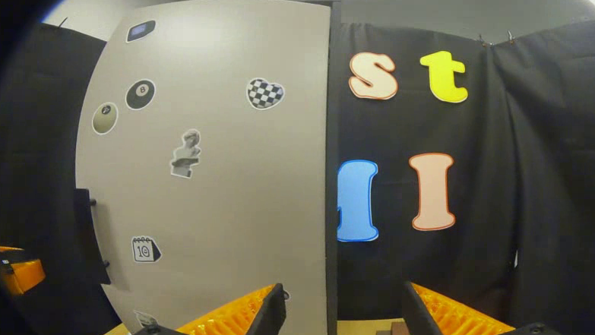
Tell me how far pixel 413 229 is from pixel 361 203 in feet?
0.710

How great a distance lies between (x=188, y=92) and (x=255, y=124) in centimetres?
10.5

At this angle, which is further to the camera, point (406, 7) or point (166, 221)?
point (406, 7)

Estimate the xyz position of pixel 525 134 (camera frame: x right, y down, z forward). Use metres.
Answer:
(0.755, -0.156, 0.549)

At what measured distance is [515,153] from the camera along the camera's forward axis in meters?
0.584

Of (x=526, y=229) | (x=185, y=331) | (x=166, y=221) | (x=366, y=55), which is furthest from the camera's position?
(x=366, y=55)

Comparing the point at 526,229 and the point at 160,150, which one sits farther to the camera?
the point at 526,229

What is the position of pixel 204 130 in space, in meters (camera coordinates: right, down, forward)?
(-0.117, -0.053, 0.286)

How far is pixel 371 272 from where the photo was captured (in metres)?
0.705

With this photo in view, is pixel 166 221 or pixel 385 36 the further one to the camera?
pixel 385 36

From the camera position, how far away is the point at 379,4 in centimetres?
80.4

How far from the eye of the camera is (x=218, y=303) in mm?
270

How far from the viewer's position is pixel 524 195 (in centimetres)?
53.0

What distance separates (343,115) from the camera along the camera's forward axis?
758mm

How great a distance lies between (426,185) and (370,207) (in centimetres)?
21.1

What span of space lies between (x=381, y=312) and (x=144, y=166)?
2.871ft

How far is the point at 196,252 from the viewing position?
10.75 inches

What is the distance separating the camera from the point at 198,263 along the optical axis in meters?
0.272

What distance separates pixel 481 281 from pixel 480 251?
0.453ft

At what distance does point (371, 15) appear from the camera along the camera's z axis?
2.633 ft

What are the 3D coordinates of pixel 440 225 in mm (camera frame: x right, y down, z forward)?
(469, 214, 685)

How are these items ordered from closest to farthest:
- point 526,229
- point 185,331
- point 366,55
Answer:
point 185,331
point 526,229
point 366,55

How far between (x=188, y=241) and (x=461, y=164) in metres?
0.815
